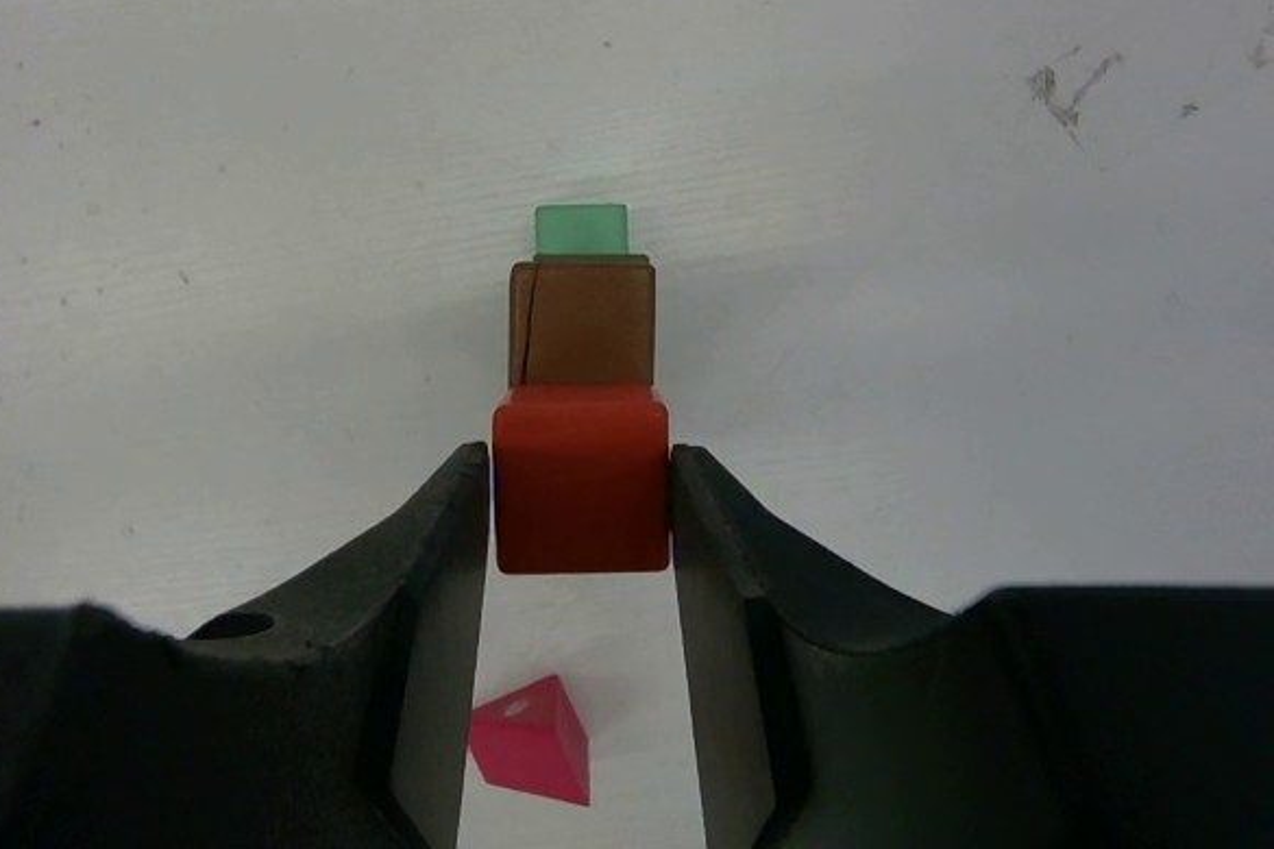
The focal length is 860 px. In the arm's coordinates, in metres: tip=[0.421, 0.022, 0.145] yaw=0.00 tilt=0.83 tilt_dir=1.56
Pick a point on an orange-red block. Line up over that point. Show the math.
Orange-red block: at (580, 447)
Going straight down, the gripper lands at: (586, 443)
Error right in the picture ≈ -0.001 m
Error up in the picture ≈ 0.002 m
Picture right, in the arm's axes = (cos(yaw), sin(yaw)) = (cos(0.00), sin(0.00)) = (1.000, 0.000)
Picture up, in the arm's axes = (-sin(yaw), cos(yaw)) = (0.000, 1.000)
Move = error right * picture right + error up * picture up = -0.001 * (1.000, 0.000) + 0.002 * (0.000, 1.000) = (-0.001, 0.002) m
New position = tip + move = (0.421, 0.022) + (-0.001, 0.002) = (0.420, 0.024) m
Length of the move = sqrt((-0.001)^2 + 0.002^2) = 0.002 m
Lined up before the move (within 0.02 m)? 0.002 < 0.02, so yes
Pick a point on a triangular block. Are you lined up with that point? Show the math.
Triangular block: at (525, 734)
Going straight down, the gripper lands at: (586, 443)
Error right in the picture ≈ -0.019 m
Error up in the picture ≈ -0.121 m
Picture right, in the arm's axes = (cos(yaw), sin(yaw)) = (cos(0.00), sin(0.00)) = (1.000, 0.000)
Picture up, in the arm's axes = (-sin(yaw), cos(yaw)) = (0.000, 1.000)
Move = error right * picture right + error up * picture up = -0.019 * (1.000, 0.000) + (-0.121) * (0.000, 1.000) = (-0.019, -0.121) m
New position = tip + move = (0.421, 0.022) + (-0.019, -0.121) = (0.402, -0.099) m
Length of the move = sqrt((-0.019)^2 + (-0.121)^2) = 0.122 m
Lined up (within 0.02 m)? 0.122 >= 0.02, so no
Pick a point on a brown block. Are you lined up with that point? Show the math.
Brown block: at (580, 310)
Going straight down, the gripper lands at: (586, 443)
Error right in the picture ≈ -0.001 m
Error up in the picture ≈ 0.023 m
Picture right, in the arm's axes = (cos(yaw), sin(yaw)) = (cos(0.00), sin(0.00)) = (1.000, 0.000)
Picture up, in the arm's axes = (-sin(yaw), cos(yaw)) = (0.000, 1.000)
Move = error right * picture right + error up * picture up = -0.001 * (1.000, 0.000) + 0.023 * (0.000, 1.000) = (-0.001, 0.023) m
New position = tip + move = (0.421, 0.022) + (-0.001, 0.023) = (0.420, 0.045) m
Length of the move = sqrt((-0.001)^2 + 0.023^2) = 0.023 m
Lined up (within 0.02 m)? 0.023 >= 0.02, so no
